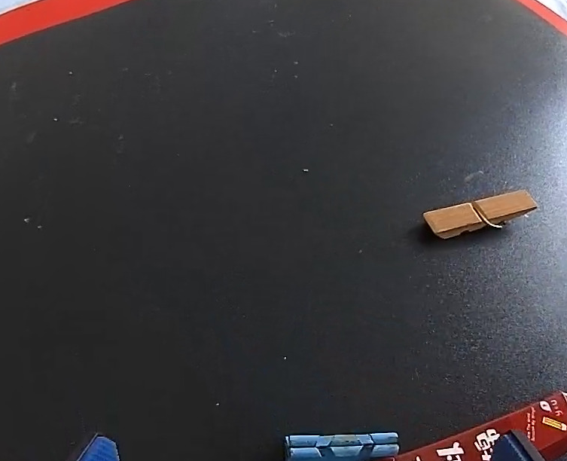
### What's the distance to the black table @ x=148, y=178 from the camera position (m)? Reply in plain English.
Looks like 0.204 m.

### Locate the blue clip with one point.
x=338, y=456

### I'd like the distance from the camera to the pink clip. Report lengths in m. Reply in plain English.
I don't see any pink clip in this image.

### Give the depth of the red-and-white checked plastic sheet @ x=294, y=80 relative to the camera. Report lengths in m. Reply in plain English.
I don't see a red-and-white checked plastic sheet.

